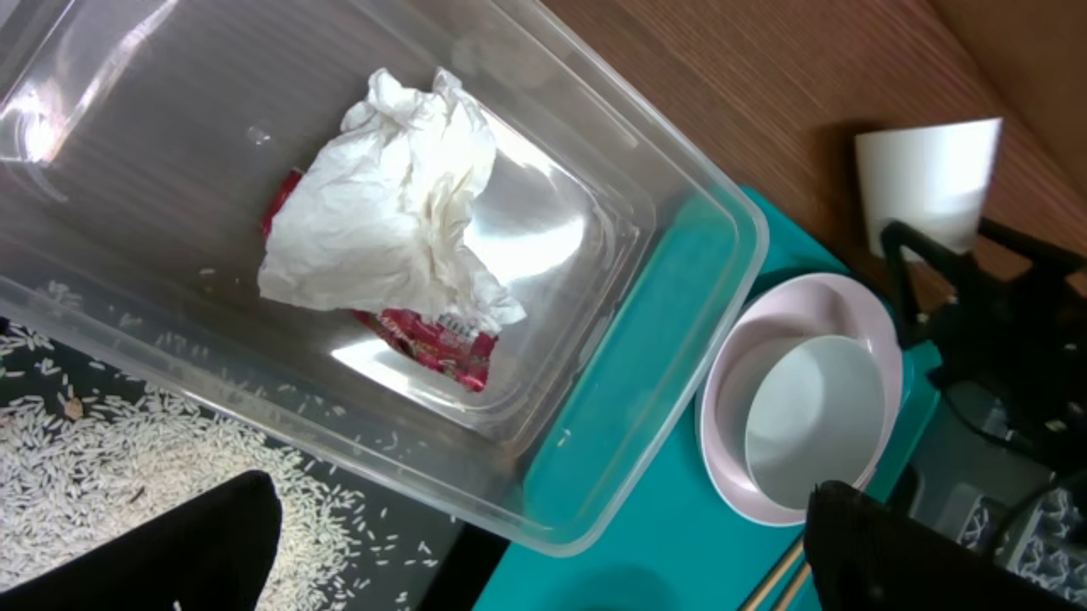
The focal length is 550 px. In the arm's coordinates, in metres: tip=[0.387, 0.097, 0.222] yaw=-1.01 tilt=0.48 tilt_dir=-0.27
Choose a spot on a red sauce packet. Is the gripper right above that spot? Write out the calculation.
Red sauce packet: pixel (447, 347)
Spot straight below the gripper: (405, 324)
Error right in the image ≈ 0.021 m
Error up in the image ≈ -0.013 m
Image right, in the arm's axes = (cos(yaw), sin(yaw)) = (cos(-1.01), sin(-1.01)) = (0.532, -0.847)
Image up, in the arm's axes = (-sin(yaw), cos(yaw)) = (0.847, 0.532)
Move = error right · image right + error up · image up = 0.021 · (0.532, -0.847) + (-0.013) · (0.847, 0.532) = (0.000, -0.025) m
Goal = tip + move = (0.387, 0.097) + (0.000, -0.025) = (0.387, 0.072) m
Distance to move = √(0.000² + (-0.025)²) = 0.025 m
Lined up (within 0.02 m)? 0.025 ≥ 0.02, so no
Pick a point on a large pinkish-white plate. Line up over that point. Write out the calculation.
Large pinkish-white plate: pixel (821, 304)
Spot straight below the gripper: (405, 324)
Error right in the image ≈ 0.296 m
Error up in the image ≈ -0.006 m, ignoring height (the point only appears above the landing spot because of the viewpoint)
Image right, in the arm's axes = (cos(yaw), sin(yaw)) = (cos(-1.01), sin(-1.01)) = (0.532, -0.847)
Image up, in the arm's axes = (-sin(yaw), cos(yaw)) = (0.847, 0.532)
Move = error right · image right + error up · image up = 0.296 · (0.532, -0.847) + (-0.006) · (0.847, 0.532) = (0.152, -0.254) m
Goal = tip + move = (0.387, 0.097) + (0.152, -0.254) = (0.539, -0.157) m
Distance to move = √(0.152² + (-0.254)²) = 0.296 m
Lined up to begin with (within 0.02 m)? 0.296 ≥ 0.02, so no
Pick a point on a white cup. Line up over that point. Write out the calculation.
White cup: pixel (926, 163)
Spot straight below the gripper: (405, 324)
Error right in the image ≈ 0.311 m
Error up in the image ≈ 0.088 m
Image right, in the arm's axes = (cos(yaw), sin(yaw)) = (cos(-1.01), sin(-1.01)) = (0.532, -0.847)
Image up, in the arm's axes = (-sin(yaw), cos(yaw)) = (0.847, 0.532)
Move = error right · image right + error up · image up = 0.311 · (0.532, -0.847) + 0.088 · (0.847, 0.532) = (0.240, -0.217) m
Goal = tip + move = (0.387, 0.097) + (0.240, -0.217) = (0.627, -0.120) m
Distance to move = √(0.240² + (-0.217)²) = 0.324 m
Lined up to begin with (within 0.02 m)? 0.324 ≥ 0.02, so no
